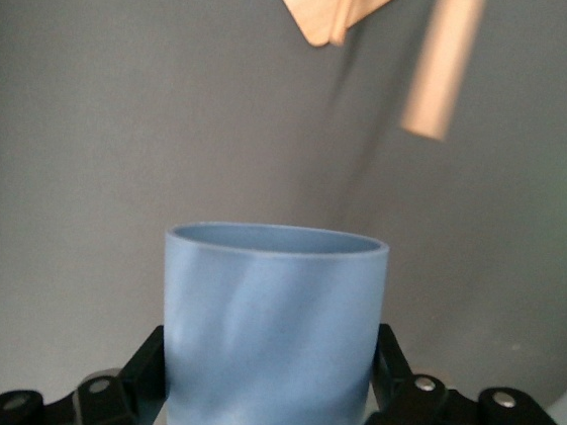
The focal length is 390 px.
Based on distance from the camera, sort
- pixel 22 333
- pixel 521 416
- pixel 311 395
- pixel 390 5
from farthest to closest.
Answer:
pixel 22 333 > pixel 390 5 > pixel 311 395 > pixel 521 416

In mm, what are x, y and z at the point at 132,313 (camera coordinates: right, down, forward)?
(-229, 153, 601)

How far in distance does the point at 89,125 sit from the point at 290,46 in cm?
24.3

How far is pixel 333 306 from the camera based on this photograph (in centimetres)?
11.1

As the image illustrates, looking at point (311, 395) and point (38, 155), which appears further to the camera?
point (38, 155)

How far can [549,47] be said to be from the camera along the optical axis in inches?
16.02

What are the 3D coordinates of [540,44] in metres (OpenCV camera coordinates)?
(0.274, -0.179, 0.405)

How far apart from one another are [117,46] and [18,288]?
39.3 centimetres

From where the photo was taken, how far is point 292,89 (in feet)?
1.403

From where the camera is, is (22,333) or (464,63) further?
(22,333)

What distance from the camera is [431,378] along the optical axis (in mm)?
110

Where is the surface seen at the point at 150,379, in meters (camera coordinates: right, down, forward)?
(-0.044, 0.055, 0.130)

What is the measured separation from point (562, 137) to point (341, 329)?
1.604 ft

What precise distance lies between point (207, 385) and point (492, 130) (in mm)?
459

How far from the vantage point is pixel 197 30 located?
39.4 cm

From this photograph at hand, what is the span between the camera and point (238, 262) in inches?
4.19

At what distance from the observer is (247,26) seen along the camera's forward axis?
0.392 meters

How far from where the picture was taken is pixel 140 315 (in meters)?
0.604

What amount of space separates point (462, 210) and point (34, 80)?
532 mm

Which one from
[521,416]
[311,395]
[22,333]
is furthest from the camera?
[22,333]

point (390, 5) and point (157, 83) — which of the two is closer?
point (390, 5)

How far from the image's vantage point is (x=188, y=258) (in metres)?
0.116

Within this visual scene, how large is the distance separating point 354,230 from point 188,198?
8.74 inches
